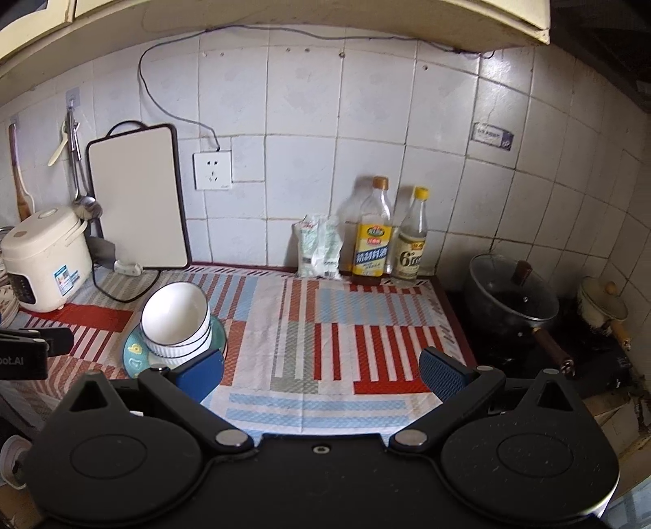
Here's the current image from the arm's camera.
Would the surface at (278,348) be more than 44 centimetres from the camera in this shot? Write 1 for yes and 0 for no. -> 1
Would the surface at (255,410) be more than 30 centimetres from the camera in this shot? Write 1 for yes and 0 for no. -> 1
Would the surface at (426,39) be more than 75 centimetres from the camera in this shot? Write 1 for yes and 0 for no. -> 0
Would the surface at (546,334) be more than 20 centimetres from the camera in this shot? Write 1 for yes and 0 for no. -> 1
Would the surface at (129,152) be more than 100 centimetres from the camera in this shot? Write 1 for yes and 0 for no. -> 0
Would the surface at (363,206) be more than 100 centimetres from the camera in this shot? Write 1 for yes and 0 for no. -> 0
